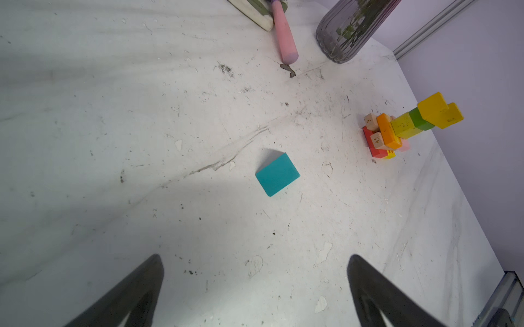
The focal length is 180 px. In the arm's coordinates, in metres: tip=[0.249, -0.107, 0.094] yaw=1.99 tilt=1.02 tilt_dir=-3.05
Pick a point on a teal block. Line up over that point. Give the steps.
Teal block: pixel (279, 174)
Going straight down, the gripper lands at: (212, 266)
Offset right in the image ~ 0.059 m
Offset up in the image ~ 0.082 m
Image right, in the arm's axes = (cos(yaw), sin(yaw)) = (cos(1.99), sin(1.99)) = (-0.407, 0.913)
Image up, in the arm's axes = (-sin(yaw), cos(yaw)) = (-0.913, -0.407)
Move = offset right * image right + offset up * image up = 0.059 * (-0.407, 0.913) + 0.082 * (-0.913, -0.407) = (-0.099, 0.020) m
New position = tip + move = (0.249, -0.107) + (-0.099, 0.020) = (0.150, -0.087) m
Distance to move = sqrt((-0.099)**2 + 0.020**2) = 0.101 m
Lined up already (within 0.02 m)? 0.101 >= 0.02, so no
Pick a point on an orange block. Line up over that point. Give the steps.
Orange block: pixel (392, 140)
Going straight down, the gripper lands at: (212, 266)
Offset right in the image ~ 0.280 m
Offset up in the image ~ 0.174 m
Image right, in the arm's axes = (cos(yaw), sin(yaw)) = (cos(1.99), sin(1.99)) = (-0.407, 0.913)
Image up, in the arm's axes = (-sin(yaw), cos(yaw)) = (-0.913, -0.407)
Move = offset right * image right + offset up * image up = 0.280 * (-0.407, 0.913) + 0.174 * (-0.913, -0.407) = (-0.273, 0.185) m
New position = tip + move = (0.249, -0.107) + (-0.273, 0.185) = (-0.024, 0.078) m
Distance to move = sqrt((-0.273)**2 + 0.185**2) = 0.330 m
Lined up already (within 0.02 m)? 0.330 >= 0.02, so no
